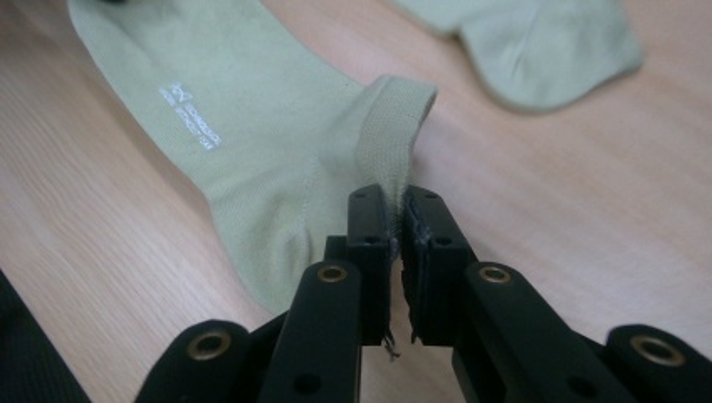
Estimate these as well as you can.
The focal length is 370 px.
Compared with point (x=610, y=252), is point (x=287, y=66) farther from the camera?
yep
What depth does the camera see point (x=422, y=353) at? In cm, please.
12.2cm
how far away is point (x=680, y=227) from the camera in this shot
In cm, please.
13.2cm
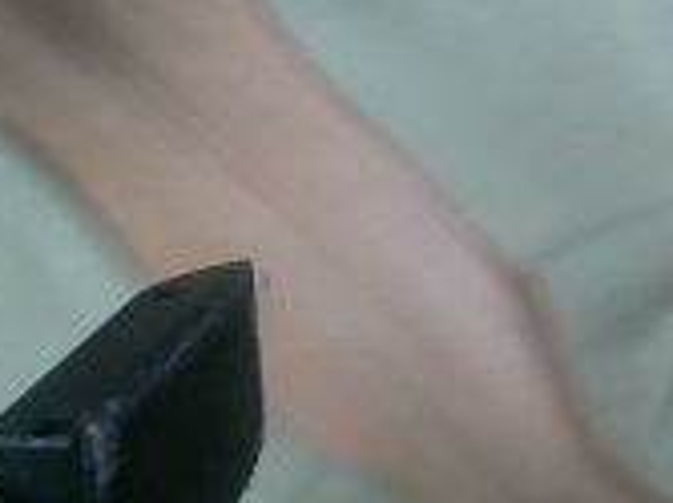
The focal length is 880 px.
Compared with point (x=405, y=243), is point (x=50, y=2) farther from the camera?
yep
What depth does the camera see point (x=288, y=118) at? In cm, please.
19.0cm
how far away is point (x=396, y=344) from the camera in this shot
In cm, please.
16.3cm
